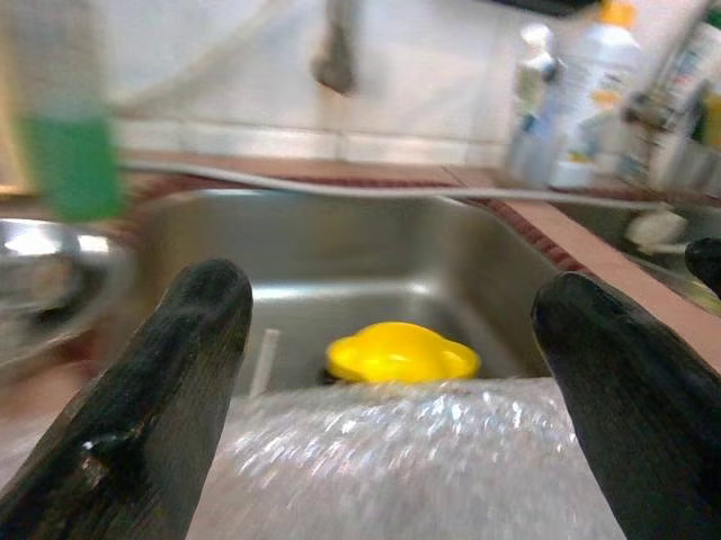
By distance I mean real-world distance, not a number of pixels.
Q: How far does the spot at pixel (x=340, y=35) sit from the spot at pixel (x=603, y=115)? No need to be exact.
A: ~14 in.
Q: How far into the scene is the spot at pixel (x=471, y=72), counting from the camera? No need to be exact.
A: ~23 in.
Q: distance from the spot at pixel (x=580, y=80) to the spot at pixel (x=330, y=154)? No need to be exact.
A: ~13 in.
